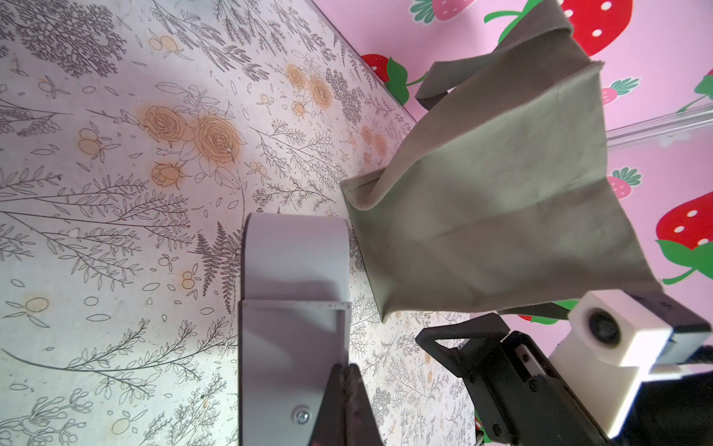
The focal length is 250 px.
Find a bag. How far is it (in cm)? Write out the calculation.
Pixel: (491, 222)
Opposite edges: (454, 61), (519, 306)
Span in the image = sqrt((519 - 454)^2 + (306 - 61)^2) = 253 px
Actual span ≈ 26.2 cm
Depth = focal length * actual span / span in the image = 250 * 26.2 / 253 = 25.9 cm
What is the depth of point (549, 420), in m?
0.167
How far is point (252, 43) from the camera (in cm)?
27.4
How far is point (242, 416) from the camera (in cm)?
9.4
